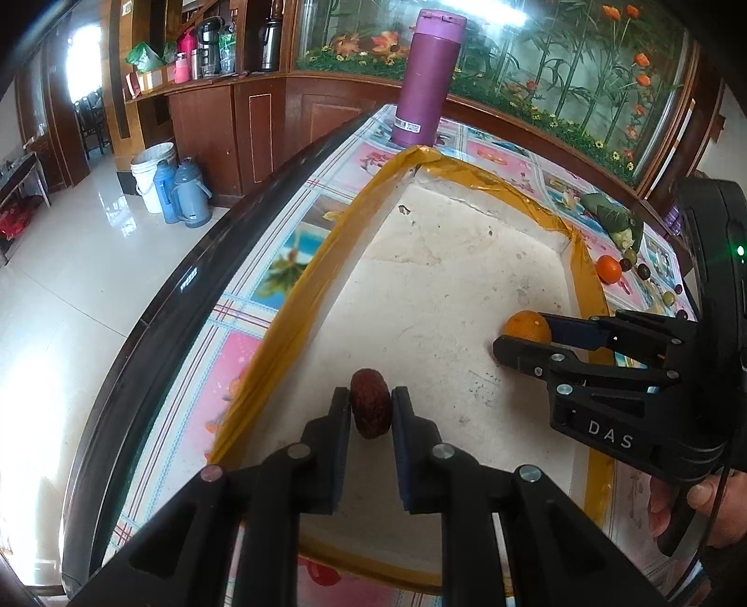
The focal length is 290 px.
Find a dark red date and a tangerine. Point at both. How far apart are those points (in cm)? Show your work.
Dark red date: at (370, 409), depth ≈ 10.9 cm
Tangerine: at (528, 327), depth ≈ 15.3 cm
Offset in the image plane ≈ 10.0 cm
Depth offset = 15.3 − 10.9 = 4.4 cm
Straight-line distance = √(offset in the image plane² + depth offset²) = √(10.0² + 4.4²) = 10.9 cm
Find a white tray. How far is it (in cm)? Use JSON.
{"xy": [444, 262], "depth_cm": 20.7}
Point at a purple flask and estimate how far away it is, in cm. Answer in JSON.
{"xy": [427, 80], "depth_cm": 26.0}
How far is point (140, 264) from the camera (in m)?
1.082
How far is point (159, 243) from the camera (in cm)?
116.5
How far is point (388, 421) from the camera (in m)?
0.111
